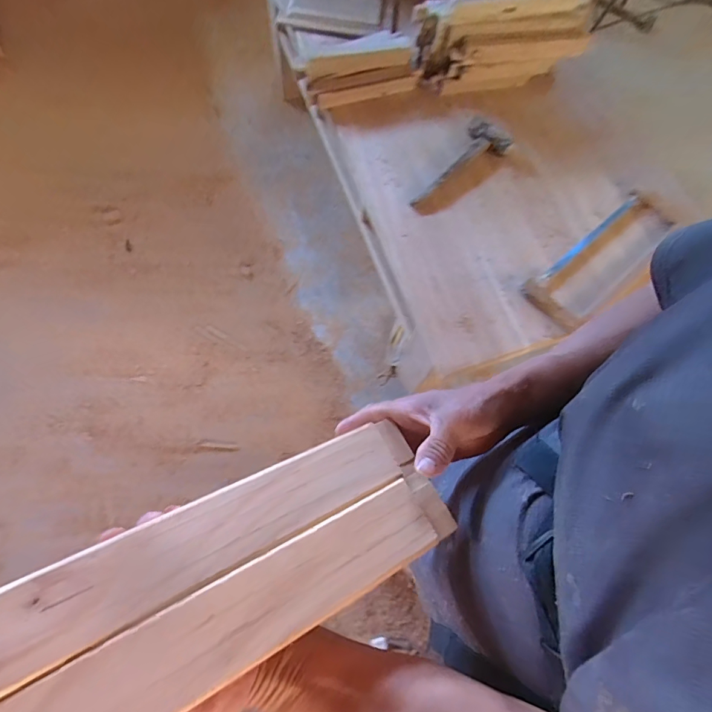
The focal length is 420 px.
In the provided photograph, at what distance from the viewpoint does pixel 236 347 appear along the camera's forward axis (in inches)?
58.89

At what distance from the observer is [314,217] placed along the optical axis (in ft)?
5.141

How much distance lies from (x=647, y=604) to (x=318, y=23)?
1319mm

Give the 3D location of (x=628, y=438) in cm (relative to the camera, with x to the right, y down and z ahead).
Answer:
(17.1, 5.2, 26.4)

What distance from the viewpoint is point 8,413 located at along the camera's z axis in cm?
136.0

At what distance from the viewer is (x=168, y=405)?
1415mm

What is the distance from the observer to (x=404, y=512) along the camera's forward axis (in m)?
0.343

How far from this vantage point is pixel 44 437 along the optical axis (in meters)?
1.338

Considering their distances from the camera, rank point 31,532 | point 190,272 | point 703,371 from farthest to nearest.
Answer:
point 190,272 > point 31,532 > point 703,371

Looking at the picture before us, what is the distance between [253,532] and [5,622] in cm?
15.0

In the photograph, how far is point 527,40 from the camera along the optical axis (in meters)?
0.980

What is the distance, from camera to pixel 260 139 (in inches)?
67.50

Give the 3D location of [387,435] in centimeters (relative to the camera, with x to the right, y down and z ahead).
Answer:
(3.1, 7.7, 40.9)

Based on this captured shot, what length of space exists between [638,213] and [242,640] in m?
1.182

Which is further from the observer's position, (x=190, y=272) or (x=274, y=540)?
(x=190, y=272)

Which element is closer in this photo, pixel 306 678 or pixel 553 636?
pixel 553 636

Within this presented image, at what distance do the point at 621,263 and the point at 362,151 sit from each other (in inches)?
25.75

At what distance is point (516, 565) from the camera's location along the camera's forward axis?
31.1 centimetres

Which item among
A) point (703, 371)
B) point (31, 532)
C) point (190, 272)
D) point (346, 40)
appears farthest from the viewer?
point (190, 272)

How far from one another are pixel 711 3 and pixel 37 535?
2936mm

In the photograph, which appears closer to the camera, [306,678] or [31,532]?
[306,678]

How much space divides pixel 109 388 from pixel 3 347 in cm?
38.7

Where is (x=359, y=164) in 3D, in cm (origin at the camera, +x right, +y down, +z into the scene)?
(0.8, -47.3, 103.8)
